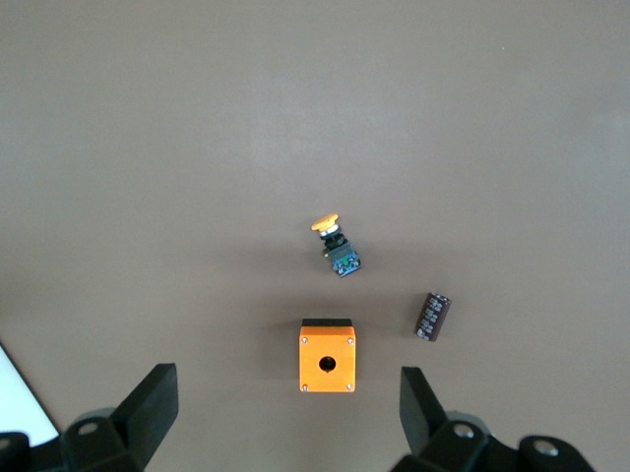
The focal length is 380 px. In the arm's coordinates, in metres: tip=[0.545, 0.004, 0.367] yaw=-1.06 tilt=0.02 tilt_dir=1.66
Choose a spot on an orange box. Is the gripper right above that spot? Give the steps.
Orange box: pixel (327, 339)
Where the gripper would land: (313, 251)
Offset right in the picture ≈ 0.018 m
Offset up in the picture ≈ -0.107 m
Picture right, in the arm's axes = (cos(yaw), sin(yaw)) = (cos(-1.06), sin(-1.06)) = (0.489, -0.872)
Picture up, in the arm's axes = (-sin(yaw), cos(yaw)) = (0.872, 0.489)
Move = offset right × picture right + offset up × picture up = 0.018 × (0.489, -0.872) + (-0.107) × (0.872, 0.489) = (-0.085, -0.068) m
Goal = tip + move = (0.545, 0.004) + (-0.085, -0.068) = (0.460, -0.064) m
Distance to move = √((-0.085)² + (-0.068)²) = 0.109 m
Lined up (within 0.02 m)? 0.109 ≥ 0.02, so no
